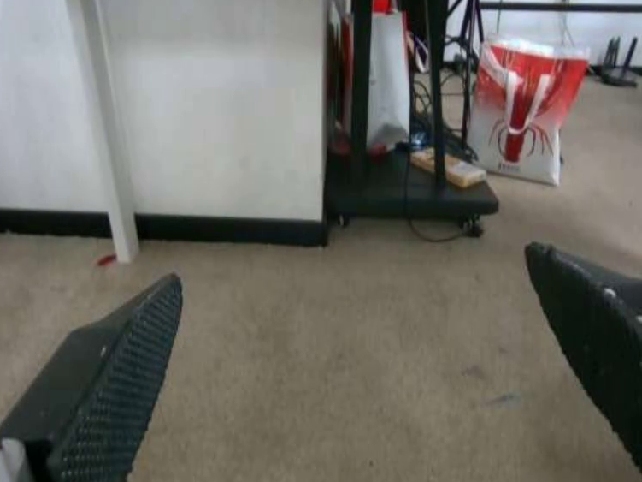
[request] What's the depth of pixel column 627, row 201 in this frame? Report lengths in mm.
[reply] 1177 mm.
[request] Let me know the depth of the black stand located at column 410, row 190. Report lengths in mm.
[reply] 991 mm.
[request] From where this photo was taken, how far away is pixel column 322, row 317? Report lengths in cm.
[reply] 75.3 cm.
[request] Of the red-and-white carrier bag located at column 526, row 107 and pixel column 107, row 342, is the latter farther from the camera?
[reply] No.
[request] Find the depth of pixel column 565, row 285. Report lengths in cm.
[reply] 9.9 cm.
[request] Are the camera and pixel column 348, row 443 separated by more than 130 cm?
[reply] No.
